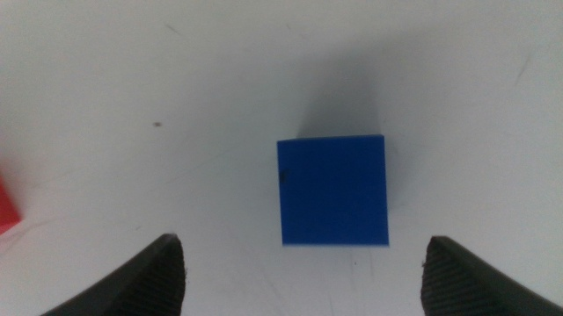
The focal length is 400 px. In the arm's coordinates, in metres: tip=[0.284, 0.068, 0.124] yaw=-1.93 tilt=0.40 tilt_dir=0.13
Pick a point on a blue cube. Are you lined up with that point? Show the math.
Blue cube: pixel (332, 190)
Spot straight below the gripper: (321, 229)
Gap right in the picture ~ 0.006 m
Gap up in the picture ~ 0.018 m
Picture right, in the arm's axes = (cos(yaw), sin(yaw)) = (cos(-1.93), sin(-1.93)) = (-0.352, -0.936)
Picture up, in the arm's axes = (-sin(yaw), cos(yaw)) = (0.936, -0.352)
Move = gap right * picture right + gap up * picture up = 0.006 * (-0.352, -0.936) + 0.018 * (0.936, -0.352) = (0.015, -0.012) m
Target = tip + move = (0.284, 0.068) + (0.015, -0.012) = (0.299, 0.056) m
Length of the move = sqrt(0.015**2 + (-0.012)**2) = 0.019 m
Lined up (within 0.02 m)? 0.019 < 0.02, so yes
